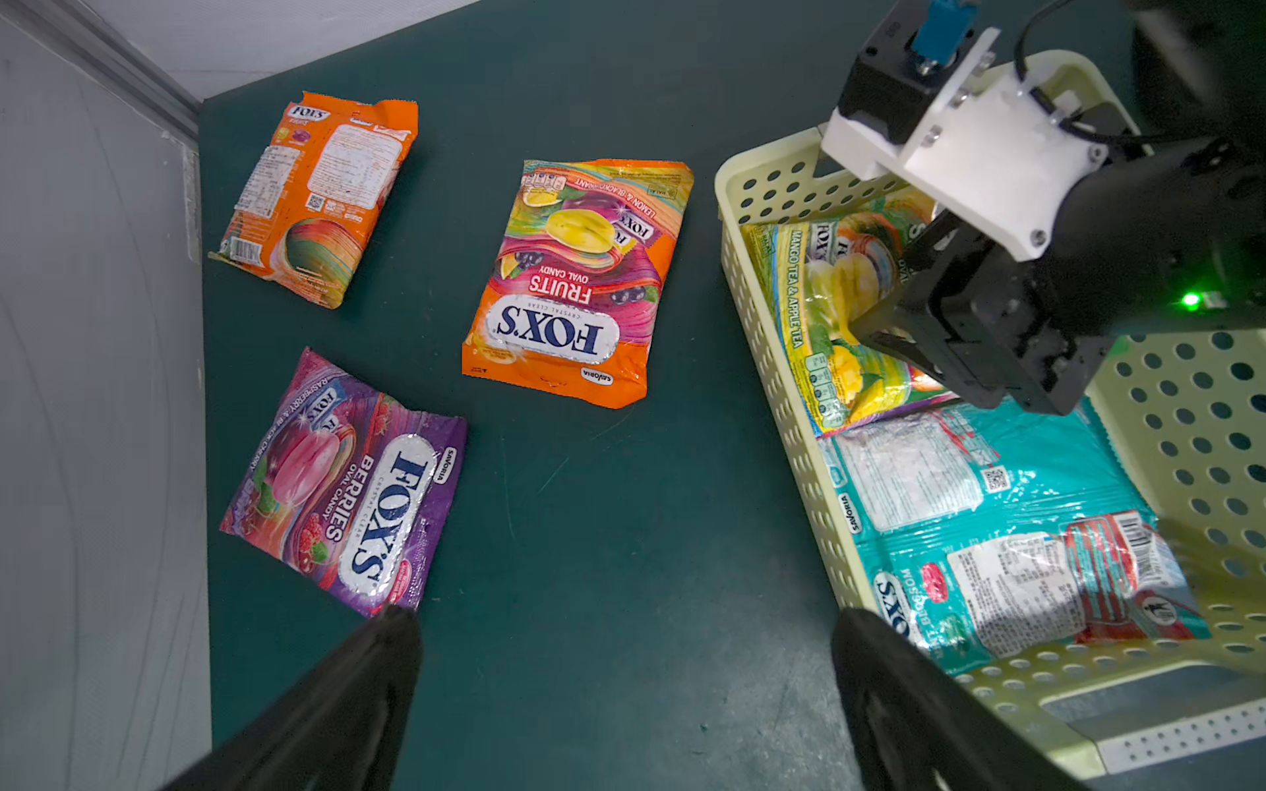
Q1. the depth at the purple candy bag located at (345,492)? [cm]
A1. That's 28.5cm.

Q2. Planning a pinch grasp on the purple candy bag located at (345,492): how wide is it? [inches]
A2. Roughly 5.4in.

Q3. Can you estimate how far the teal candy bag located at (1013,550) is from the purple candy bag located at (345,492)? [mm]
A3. Around 406mm.

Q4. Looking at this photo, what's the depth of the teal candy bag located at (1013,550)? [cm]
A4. I'd estimate 25.5cm.

